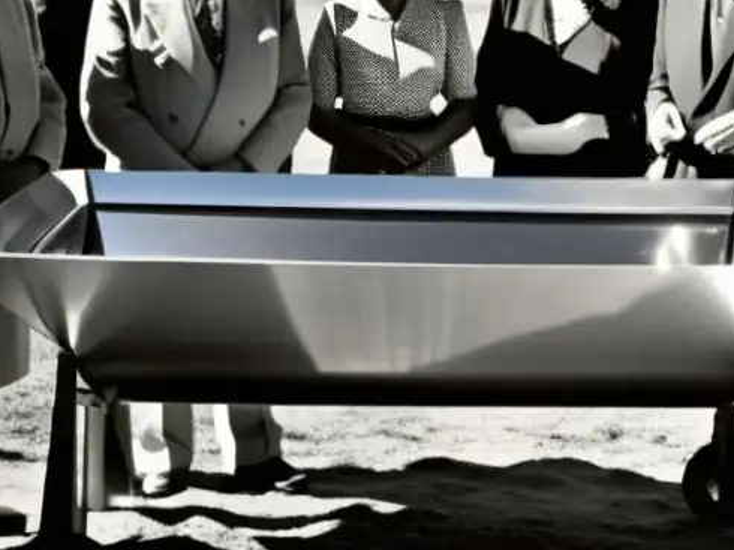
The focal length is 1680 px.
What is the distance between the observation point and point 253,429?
193 inches

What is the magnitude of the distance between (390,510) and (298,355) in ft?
4.11

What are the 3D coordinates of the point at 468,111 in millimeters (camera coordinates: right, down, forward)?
(276, -445, 4552)

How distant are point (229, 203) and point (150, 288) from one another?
33.4 inches

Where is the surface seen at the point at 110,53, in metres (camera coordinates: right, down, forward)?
(-0.69, -0.59, 4.50)

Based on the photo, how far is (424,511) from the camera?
4639 millimetres

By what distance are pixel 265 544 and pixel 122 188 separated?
3.25 ft

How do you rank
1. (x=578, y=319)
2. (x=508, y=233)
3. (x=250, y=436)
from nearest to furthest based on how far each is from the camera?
(x=578, y=319)
(x=508, y=233)
(x=250, y=436)

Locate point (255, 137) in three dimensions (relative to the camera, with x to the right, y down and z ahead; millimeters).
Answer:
(-302, -374, 4545)

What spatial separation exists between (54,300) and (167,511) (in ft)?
4.58

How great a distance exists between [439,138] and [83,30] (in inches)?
88.9

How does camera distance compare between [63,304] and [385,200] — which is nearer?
[63,304]

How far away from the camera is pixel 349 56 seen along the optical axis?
4568 mm

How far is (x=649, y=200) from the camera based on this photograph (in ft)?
13.4

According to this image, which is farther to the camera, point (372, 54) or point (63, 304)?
point (372, 54)

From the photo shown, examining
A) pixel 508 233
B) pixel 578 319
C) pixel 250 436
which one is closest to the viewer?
pixel 578 319

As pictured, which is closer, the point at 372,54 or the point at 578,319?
the point at 578,319

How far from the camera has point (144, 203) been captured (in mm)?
4122

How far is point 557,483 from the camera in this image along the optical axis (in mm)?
4932

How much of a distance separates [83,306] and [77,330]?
0.12m

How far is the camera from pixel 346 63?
458 cm

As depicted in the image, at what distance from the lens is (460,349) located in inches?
136

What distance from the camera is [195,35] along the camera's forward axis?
4484mm
